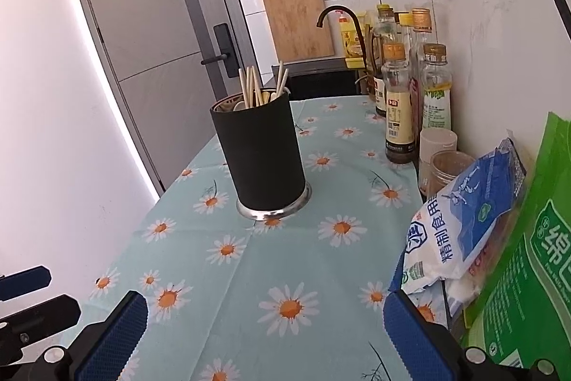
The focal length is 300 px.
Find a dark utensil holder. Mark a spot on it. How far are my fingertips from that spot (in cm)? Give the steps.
Where the fingertips would meet: at (266, 294), depth ≈ 12.9 cm
Dark utensil holder: at (257, 138), depth ≈ 36.3 cm
Ahead = object depth - fingertip depth = 36.3 - 12.9 = 23.4 cm
Right of the fingertips ≈ -0.9 cm
Down from the fingertips ≈ -13.1 cm
Straight-line distance = √(ahead² + right² + down²) = √(23.4² + (-0.9)² + (-13.1)²) = 26.8 cm
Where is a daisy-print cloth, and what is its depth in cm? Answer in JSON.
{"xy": [265, 380], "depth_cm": 24.1}
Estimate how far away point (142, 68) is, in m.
1.414
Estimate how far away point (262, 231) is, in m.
0.412
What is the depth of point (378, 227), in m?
0.360
